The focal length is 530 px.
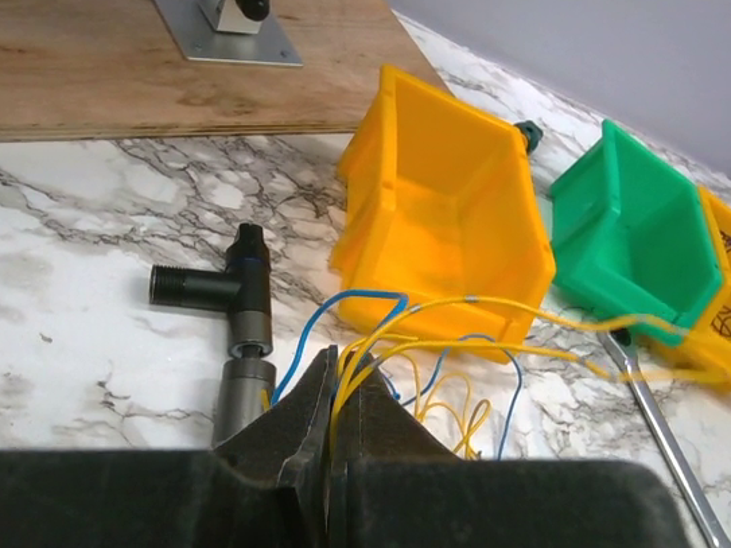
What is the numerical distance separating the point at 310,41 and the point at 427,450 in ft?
1.494

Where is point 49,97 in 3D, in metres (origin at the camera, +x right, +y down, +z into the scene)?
(-0.181, -0.101, 0.305)

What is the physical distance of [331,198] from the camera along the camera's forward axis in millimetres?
383

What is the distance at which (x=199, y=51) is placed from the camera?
1.261 feet

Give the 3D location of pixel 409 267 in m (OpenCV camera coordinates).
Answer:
(0.032, -0.005, 0.377)

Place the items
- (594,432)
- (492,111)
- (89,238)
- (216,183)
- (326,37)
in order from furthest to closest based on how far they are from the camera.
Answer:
1. (492,111)
2. (326,37)
3. (594,432)
4. (216,183)
5. (89,238)

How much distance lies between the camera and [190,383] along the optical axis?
26.0 centimetres

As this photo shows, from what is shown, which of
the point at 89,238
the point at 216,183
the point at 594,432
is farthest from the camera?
the point at 594,432

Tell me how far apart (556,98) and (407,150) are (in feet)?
1.248

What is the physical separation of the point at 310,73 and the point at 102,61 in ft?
0.524

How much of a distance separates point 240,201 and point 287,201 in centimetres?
3.4

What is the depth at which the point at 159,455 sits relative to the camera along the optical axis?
3.3 centimetres

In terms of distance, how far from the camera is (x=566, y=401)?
0.375 metres

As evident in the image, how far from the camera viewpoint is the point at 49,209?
279 mm

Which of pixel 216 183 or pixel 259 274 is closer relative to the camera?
pixel 259 274

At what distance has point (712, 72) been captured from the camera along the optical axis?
2.346ft

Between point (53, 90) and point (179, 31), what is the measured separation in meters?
0.114

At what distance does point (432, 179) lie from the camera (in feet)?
1.417

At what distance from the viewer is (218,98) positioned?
1.214ft

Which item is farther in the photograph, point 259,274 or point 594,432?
point 594,432

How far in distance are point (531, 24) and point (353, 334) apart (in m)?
0.518

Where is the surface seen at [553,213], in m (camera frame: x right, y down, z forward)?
(0.184, -0.059, 0.515)
